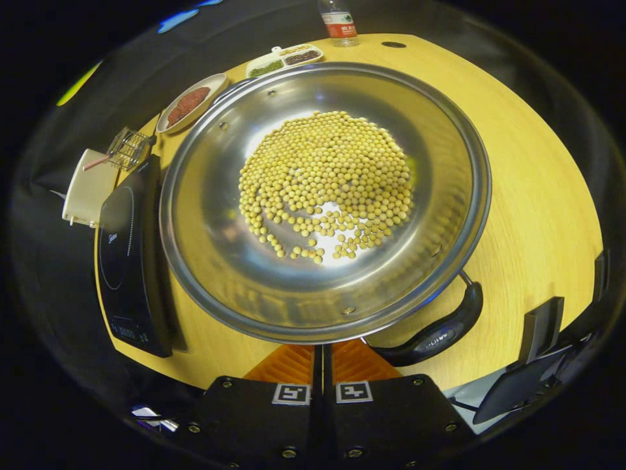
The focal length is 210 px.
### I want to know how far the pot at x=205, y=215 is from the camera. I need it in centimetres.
Estimated at 18.9 cm.

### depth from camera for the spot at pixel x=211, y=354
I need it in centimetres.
It's about 20.6 cm away.

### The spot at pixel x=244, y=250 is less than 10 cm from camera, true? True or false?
False.

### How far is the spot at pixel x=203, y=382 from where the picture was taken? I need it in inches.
Around 8.0 in.

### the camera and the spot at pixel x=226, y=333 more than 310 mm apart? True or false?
False.

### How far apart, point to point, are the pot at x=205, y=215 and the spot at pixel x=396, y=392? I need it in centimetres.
It comes to 21.4 cm.

